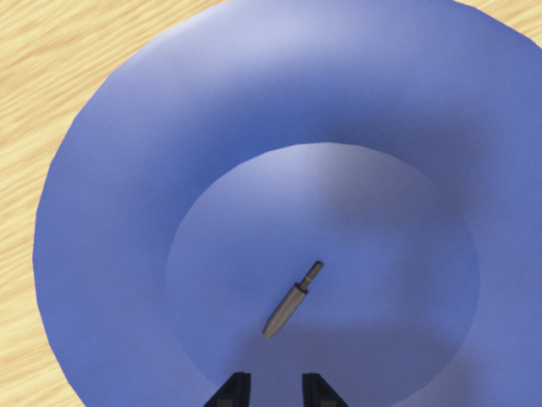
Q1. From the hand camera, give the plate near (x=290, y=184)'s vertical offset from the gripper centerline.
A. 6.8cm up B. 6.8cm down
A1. A. 6.8cm up

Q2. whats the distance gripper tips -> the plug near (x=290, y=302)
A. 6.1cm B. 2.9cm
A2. B. 2.9cm

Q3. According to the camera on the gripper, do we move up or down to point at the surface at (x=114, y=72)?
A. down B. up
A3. B. up

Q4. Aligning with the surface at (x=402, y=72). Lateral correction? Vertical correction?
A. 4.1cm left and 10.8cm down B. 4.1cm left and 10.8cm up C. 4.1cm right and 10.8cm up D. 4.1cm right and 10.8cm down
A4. C. 4.1cm right and 10.8cm up

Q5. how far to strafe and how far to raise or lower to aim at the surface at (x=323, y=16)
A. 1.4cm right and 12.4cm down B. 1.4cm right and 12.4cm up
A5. B. 1.4cm right and 12.4cm up

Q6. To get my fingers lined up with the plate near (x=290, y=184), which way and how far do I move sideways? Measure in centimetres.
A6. 0.5cm right

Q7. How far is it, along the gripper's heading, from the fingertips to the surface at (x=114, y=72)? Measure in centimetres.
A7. 1.4cm

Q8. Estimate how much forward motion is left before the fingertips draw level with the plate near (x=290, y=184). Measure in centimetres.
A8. 2.5cm

